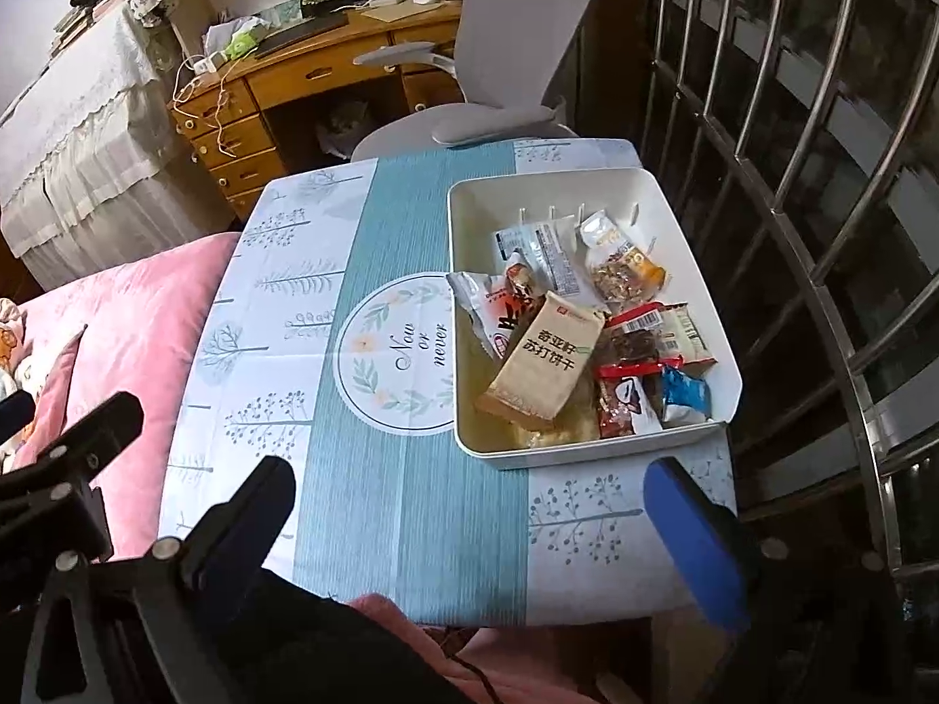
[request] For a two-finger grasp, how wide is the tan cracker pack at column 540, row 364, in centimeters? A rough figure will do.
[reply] about 6 centimeters
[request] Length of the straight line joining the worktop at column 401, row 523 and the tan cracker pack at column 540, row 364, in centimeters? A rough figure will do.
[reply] about 20 centimeters
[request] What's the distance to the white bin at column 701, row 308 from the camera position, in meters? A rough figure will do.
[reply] about 0.37 meters
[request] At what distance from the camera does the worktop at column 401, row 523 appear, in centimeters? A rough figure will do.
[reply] about 37 centimeters
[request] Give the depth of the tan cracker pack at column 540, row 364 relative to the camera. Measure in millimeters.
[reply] about 339 millimeters
